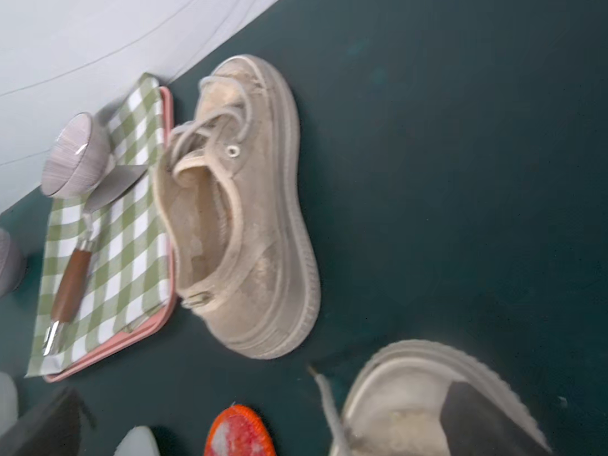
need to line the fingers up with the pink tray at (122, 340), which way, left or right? Left
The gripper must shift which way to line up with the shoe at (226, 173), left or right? Left
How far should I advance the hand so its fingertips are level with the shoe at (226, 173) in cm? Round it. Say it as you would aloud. Sixteen centimetres
